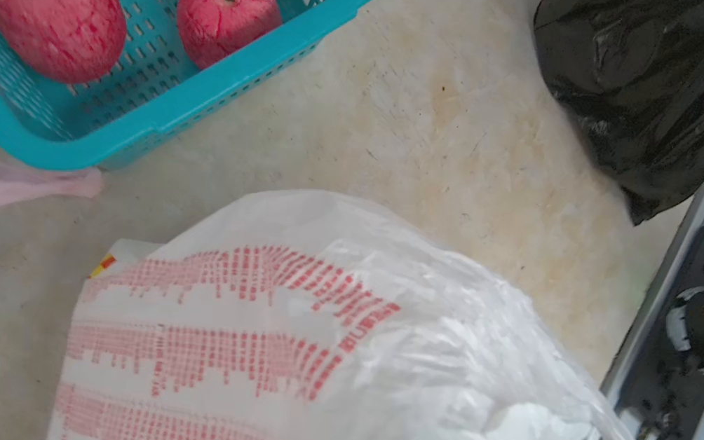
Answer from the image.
How far off is the bag at (x=235, y=356) from whoever took this picture, in millimeters? Digits only. 136
Please give distance of the spot at pixel (x=671, y=336) from the bag at (x=235, y=356). (in millimeters) Digits only. 412
Estimate the distance that separates the spot at pixel (x=597, y=118) and the spot at pixel (x=179, y=59). (in millimeters) Digits only. 358
I need to know: is the spot at pixel (x=671, y=336) over 700 mm from the camera? Write 1 for yes and 0 for no. 0
Depth reading at the spot at pixel (x=162, y=180), in millimeters? Digits only. 328
I want to know how far the spot at pixel (x=479, y=149) is from the camera. (in millimeters) Digits only. 415
Find the distance between the spot at pixel (x=298, y=72) and the camera. (in millimeters) Digits only. 381
